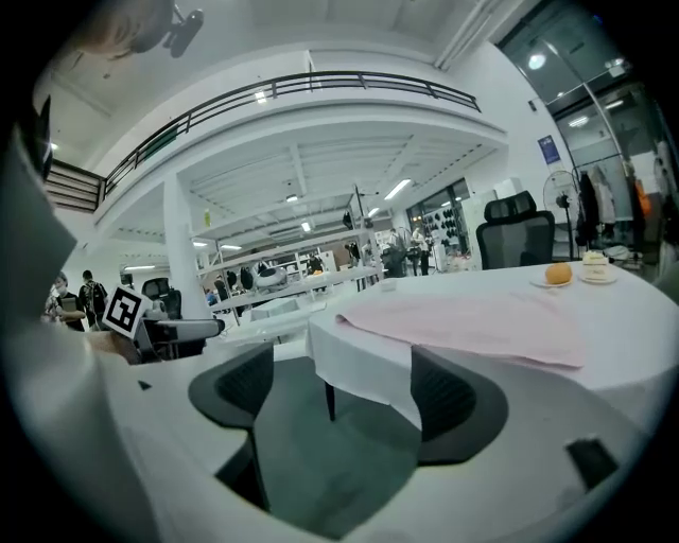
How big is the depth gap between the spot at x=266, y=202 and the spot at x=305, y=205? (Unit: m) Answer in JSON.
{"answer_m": 1.86}

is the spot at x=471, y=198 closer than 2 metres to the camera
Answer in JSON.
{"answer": false}

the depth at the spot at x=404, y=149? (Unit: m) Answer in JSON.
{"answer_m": 2.43}

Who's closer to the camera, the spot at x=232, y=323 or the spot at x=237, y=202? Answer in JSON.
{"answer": "spot at x=232, y=323"}

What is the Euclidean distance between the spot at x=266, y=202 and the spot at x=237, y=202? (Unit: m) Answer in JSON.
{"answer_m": 0.72}

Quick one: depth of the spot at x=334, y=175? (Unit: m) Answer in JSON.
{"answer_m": 3.09}

